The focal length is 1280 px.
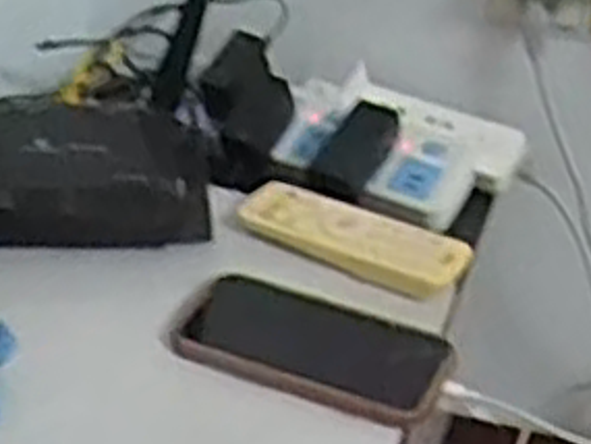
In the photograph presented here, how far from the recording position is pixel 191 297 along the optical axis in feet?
2.65

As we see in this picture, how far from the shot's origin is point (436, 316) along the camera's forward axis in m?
0.81

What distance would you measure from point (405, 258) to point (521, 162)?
0.20 meters

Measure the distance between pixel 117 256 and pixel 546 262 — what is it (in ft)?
1.18

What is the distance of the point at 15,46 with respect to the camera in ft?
3.46

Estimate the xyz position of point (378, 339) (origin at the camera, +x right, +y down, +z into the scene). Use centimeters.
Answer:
(5.0, 7.0, 76.7)

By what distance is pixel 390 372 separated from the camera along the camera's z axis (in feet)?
2.47

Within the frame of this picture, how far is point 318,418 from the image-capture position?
0.74 m

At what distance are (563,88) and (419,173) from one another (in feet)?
0.46

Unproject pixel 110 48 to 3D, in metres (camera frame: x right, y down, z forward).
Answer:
(-0.140, -0.132, 0.999)

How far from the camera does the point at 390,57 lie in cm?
114.7

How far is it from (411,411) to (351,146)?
0.812ft

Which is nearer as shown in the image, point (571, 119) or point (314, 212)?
point (314, 212)

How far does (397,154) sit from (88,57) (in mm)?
250

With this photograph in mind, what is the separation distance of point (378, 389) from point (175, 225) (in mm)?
180

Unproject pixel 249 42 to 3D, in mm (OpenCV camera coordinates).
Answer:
(-34, -137, 994)

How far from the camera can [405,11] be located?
113.5cm

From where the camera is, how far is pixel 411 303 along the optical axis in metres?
0.80

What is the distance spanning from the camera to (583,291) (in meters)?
0.99
